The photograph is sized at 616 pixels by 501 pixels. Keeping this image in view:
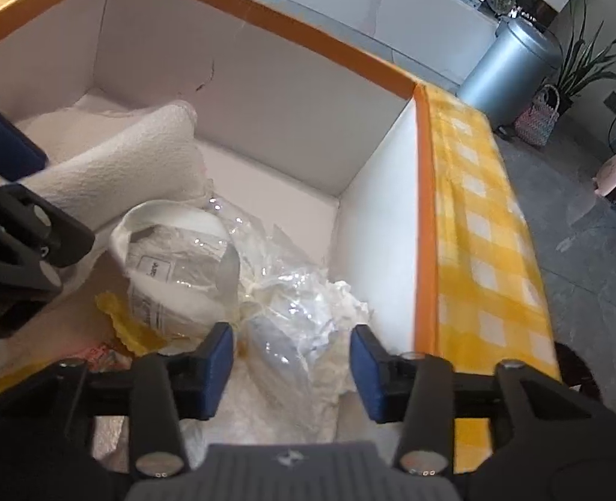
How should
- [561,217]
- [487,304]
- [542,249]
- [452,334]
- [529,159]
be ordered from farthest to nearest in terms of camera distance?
[529,159]
[561,217]
[542,249]
[487,304]
[452,334]

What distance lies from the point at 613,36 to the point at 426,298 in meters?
2.15

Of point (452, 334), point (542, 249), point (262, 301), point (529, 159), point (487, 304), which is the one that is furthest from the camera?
point (529, 159)

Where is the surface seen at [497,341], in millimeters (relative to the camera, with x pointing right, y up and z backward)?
(144, -70, -317)

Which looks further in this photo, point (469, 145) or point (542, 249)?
point (542, 249)

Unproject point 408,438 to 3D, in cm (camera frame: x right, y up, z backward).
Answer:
(1.6, -2.9, -6.5)

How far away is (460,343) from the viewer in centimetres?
30.0

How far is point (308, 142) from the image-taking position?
0.29 m

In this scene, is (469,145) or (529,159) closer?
(469,145)

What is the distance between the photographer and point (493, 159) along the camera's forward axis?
480 millimetres

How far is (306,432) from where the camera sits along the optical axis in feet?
0.52

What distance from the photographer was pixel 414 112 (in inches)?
9.60

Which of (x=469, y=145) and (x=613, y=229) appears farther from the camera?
(x=613, y=229)

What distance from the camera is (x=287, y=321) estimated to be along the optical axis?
15.6 centimetres

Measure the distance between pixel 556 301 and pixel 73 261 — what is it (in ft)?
4.15

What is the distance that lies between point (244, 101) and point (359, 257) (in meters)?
0.12

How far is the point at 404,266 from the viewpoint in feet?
0.60

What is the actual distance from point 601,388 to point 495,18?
1341mm

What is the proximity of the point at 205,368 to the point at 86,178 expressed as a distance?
0.09 m

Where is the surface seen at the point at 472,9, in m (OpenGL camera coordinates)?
(0.608, 0.865, -1.393)

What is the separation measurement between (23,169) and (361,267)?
16.4 cm

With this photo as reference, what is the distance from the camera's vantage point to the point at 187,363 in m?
0.10

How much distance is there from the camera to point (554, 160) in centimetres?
166.5
